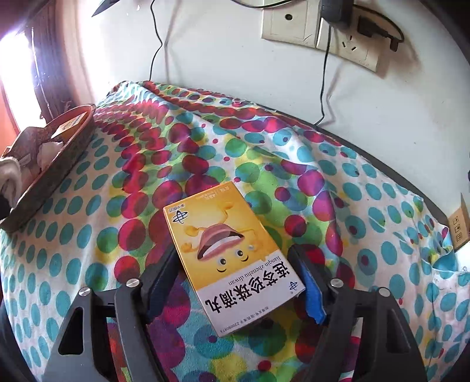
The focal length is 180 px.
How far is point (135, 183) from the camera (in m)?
0.162
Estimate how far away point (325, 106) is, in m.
0.215
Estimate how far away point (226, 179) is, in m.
0.165
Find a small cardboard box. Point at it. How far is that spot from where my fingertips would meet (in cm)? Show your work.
Where the fingertips would meet: pixel (235, 250), depth ≈ 12.9 cm
Small cardboard box: pixel (240, 276), depth ≈ 8.4 cm
Forward = object depth - fingertip depth = 8.4 - 12.9 = -4.5 cm
Right of the fingertips ≈ 0.2 cm
Down from the fingertips ≈ 0.1 cm
Distance = √(forward² + right² + down²) = √((-4.5)² + 0.2² + 0.1²) = 4.5 cm
